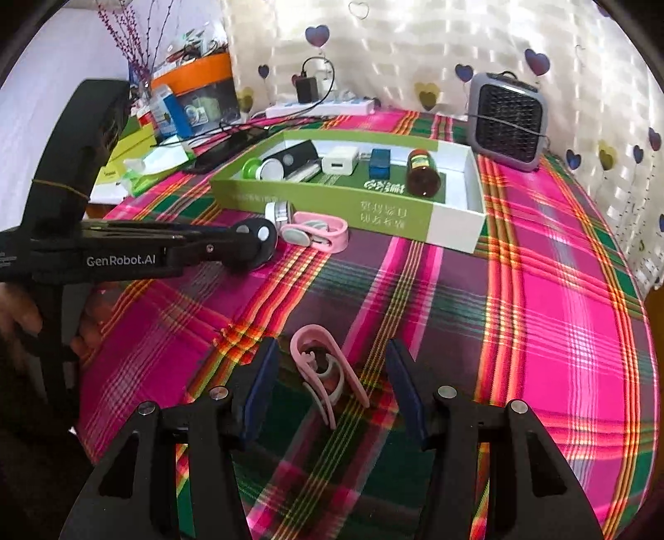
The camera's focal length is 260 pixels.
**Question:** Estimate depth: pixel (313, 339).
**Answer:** 0.120 meters

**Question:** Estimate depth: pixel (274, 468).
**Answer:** 0.091 meters

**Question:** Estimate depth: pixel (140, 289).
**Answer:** 0.176 meters

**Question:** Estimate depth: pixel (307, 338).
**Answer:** 0.120 meters

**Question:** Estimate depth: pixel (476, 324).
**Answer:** 0.131 meters

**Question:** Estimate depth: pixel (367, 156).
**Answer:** 0.269 meters

